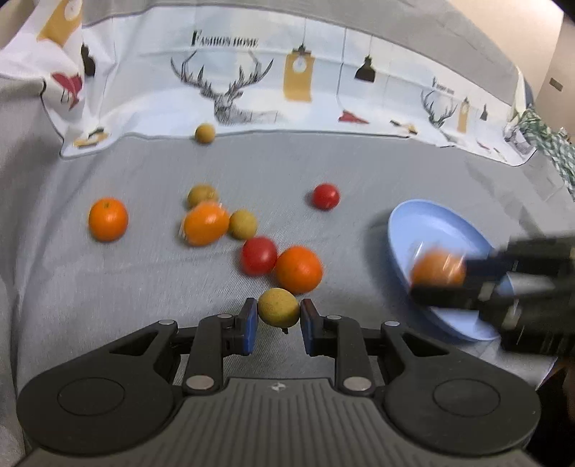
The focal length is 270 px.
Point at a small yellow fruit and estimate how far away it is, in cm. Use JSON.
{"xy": [204, 132], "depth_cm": 32.1}
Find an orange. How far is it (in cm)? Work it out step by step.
Location: (298, 266)
Endpoints: (286, 249), (310, 290)
Apparent size = √((310 − 286)² + (290 − 249)²) = 48 px
True size ≈ 3.7 cm
Distance from the camera = focal length × true size ÷ apparent size = 270 × 3.7 ÷ 48 = 20.8 cm
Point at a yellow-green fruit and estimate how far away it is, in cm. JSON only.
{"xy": [278, 307], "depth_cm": 14.0}
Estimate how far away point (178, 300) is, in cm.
18.8
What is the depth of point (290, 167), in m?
0.34
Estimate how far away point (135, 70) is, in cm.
33.4
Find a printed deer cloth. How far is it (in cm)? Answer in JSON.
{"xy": [236, 68], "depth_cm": 41.8}
